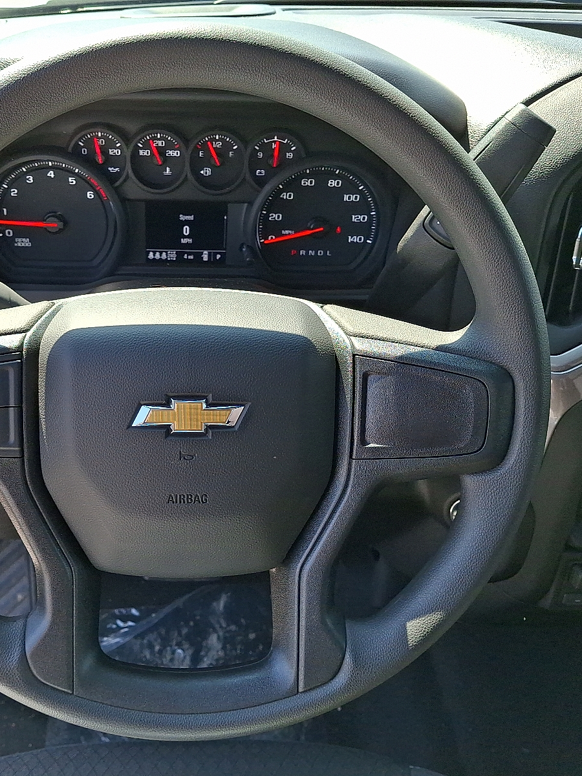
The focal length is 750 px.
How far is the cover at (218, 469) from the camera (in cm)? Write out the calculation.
Endpoints: (39, 433), (333, 433)
Actual size ≈ 16.4 cm
Size in the image = 333 − 39 = 294 px
Depth = focal length × actual size / size in the image = 750 × 16.4 / 294 = 41.8 cm
